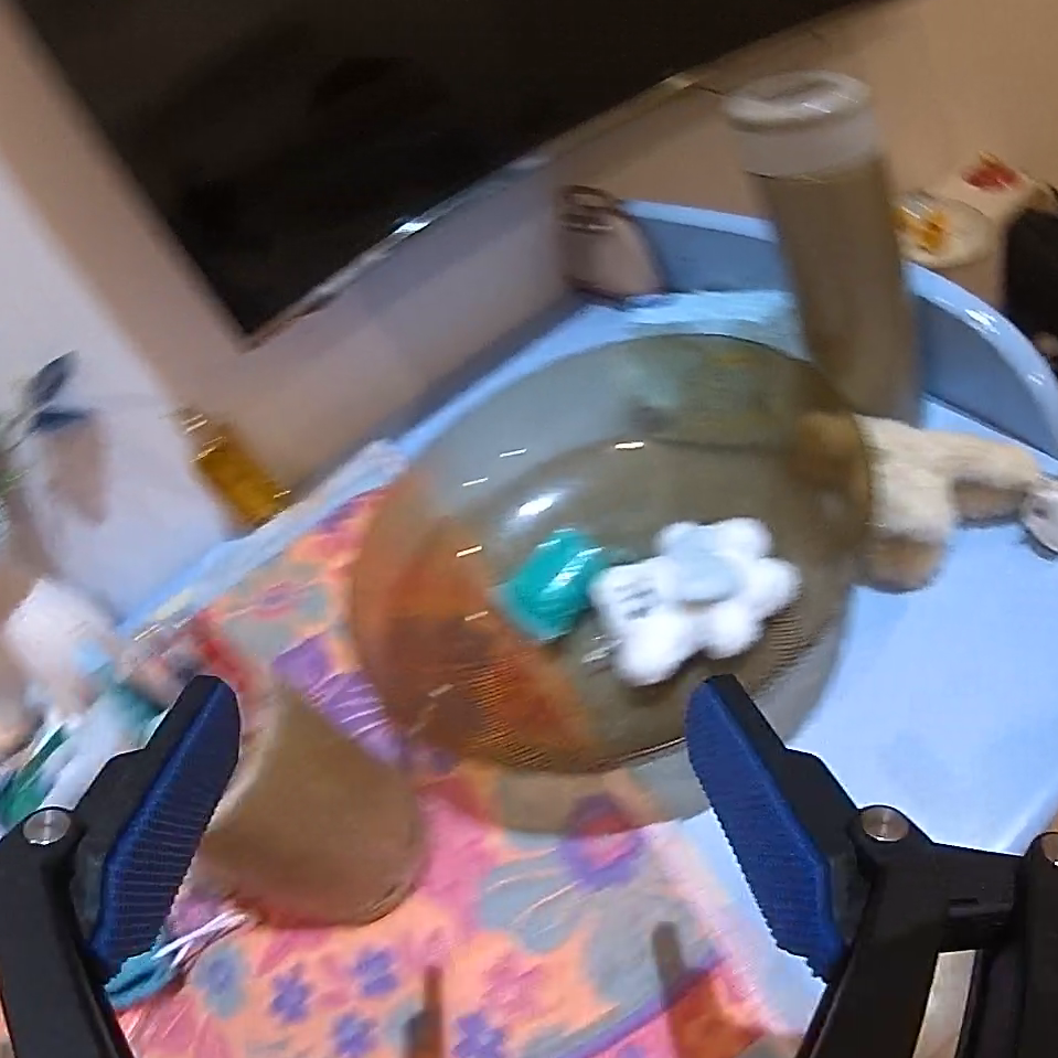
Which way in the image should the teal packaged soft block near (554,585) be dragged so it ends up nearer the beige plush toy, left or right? right
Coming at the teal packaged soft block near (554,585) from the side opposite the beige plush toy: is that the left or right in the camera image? left
